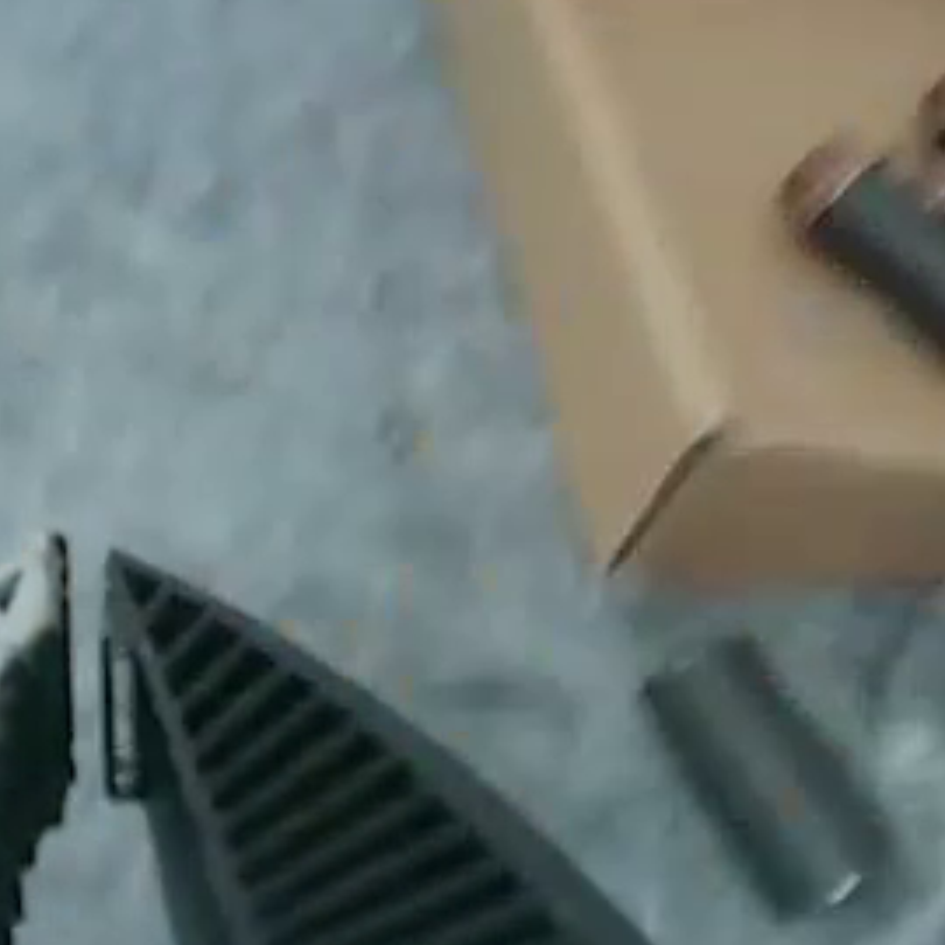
**Grasp planning: width of the bare sleeve, in cm?**
Approx. 1.9 centimeters.

**What is the distance between the camera and the bare sleeve, in cm?**
Approx. 19.7 centimeters.

